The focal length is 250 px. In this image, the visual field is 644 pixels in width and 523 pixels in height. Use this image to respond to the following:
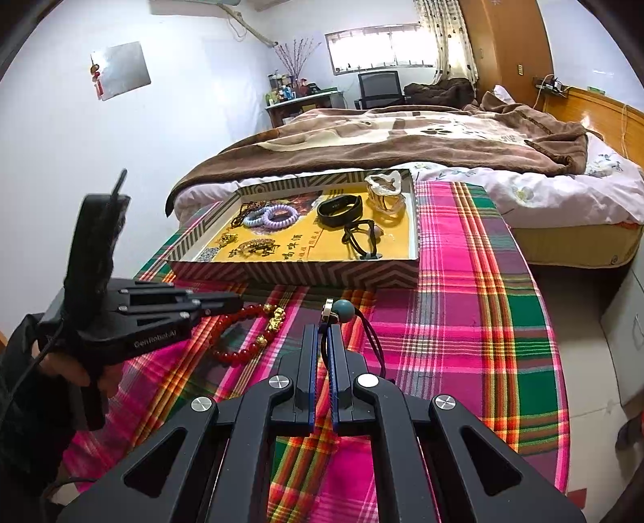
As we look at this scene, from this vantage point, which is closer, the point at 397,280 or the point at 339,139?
the point at 397,280

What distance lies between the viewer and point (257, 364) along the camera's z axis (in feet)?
0.630

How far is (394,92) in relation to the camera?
2.048 metres

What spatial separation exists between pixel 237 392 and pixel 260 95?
9.016 ft

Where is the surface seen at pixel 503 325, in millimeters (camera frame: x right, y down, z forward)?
(151, 52, 163)

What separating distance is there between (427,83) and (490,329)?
9.003 feet

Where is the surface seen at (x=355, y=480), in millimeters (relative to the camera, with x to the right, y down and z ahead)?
(21, 132, 106)

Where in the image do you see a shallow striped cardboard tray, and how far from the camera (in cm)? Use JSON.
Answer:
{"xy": [305, 275], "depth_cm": 24.3}

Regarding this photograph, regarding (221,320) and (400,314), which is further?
(221,320)

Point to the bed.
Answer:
(402, 135)

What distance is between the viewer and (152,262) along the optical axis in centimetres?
39.1

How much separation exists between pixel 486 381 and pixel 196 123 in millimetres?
2033

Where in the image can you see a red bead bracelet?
[236,350]

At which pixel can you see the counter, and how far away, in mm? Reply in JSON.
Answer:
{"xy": [483, 322], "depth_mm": 172}

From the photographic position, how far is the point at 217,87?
62.22 inches

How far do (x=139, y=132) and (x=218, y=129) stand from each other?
0.747 meters

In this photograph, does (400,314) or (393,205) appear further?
(393,205)

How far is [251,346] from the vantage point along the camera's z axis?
20.5 centimetres

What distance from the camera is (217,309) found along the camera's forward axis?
7.60 inches

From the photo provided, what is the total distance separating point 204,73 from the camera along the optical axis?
4.623 feet

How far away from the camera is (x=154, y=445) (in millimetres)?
42
